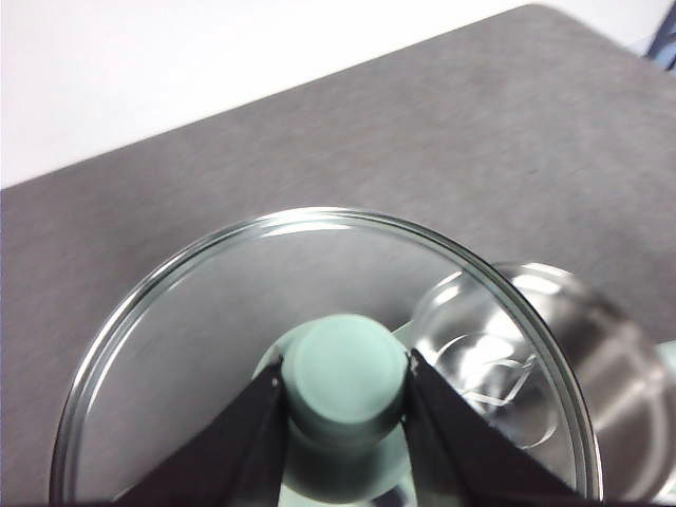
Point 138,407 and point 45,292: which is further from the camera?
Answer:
point 45,292
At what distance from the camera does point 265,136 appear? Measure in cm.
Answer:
approximately 58.2 centimeters
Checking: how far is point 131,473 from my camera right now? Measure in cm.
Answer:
approximately 14.6 centimeters
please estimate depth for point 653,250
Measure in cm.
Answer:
approximately 52.8 centimeters
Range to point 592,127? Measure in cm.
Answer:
approximately 64.7 centimeters
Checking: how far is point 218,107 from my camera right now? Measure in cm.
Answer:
approximately 59.4 centimeters
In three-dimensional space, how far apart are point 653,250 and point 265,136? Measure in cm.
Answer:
approximately 45.9 centimeters
